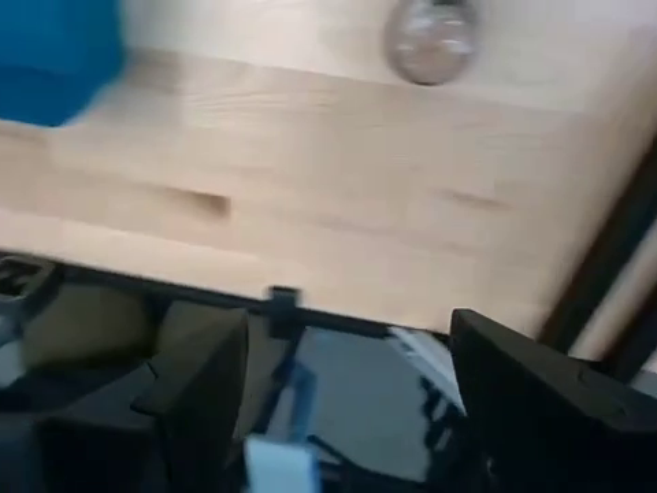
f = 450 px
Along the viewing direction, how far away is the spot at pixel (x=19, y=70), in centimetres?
Estimated at 27.9 centimetres.
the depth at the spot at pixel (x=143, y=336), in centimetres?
Looks like 40.2 centimetres.
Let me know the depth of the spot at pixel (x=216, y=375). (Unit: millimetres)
About 78 millimetres.
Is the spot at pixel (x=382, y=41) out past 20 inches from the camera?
nope
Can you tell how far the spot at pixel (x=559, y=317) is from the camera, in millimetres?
Roughly 343 millimetres.
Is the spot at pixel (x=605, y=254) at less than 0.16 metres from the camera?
nope
